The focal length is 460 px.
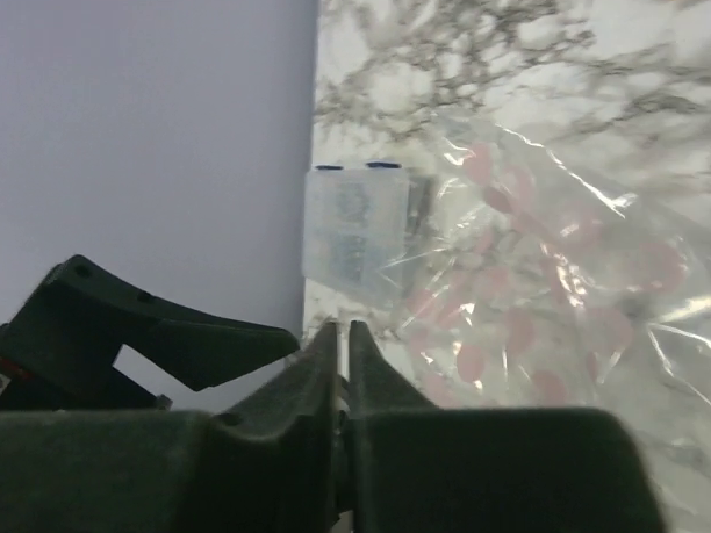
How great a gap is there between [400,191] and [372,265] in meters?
0.107

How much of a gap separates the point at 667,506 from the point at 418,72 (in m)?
0.398

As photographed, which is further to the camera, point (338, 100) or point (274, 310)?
point (274, 310)

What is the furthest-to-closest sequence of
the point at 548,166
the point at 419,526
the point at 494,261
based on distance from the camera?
the point at 494,261 → the point at 548,166 → the point at 419,526

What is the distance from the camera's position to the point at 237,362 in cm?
24.9

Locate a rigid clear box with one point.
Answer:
[354, 230]

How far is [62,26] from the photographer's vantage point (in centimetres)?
54.7

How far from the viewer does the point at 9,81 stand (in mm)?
532

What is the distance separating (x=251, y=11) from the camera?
64.5 centimetres

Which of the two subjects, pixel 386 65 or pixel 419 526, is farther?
pixel 386 65

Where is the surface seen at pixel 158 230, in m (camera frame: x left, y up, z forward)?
(0.273, 0.050, 0.635)

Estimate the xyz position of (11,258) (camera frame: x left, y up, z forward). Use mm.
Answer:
(422, 10, 560)

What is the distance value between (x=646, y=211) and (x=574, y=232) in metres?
0.049

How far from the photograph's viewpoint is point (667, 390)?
25.6cm

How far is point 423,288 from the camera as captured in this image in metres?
0.451

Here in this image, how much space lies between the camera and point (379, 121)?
51.2 centimetres

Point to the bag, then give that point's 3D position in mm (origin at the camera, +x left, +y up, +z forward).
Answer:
[546, 305], at (-139, -29, 327)

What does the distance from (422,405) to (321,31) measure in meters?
0.655

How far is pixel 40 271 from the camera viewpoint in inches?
22.68
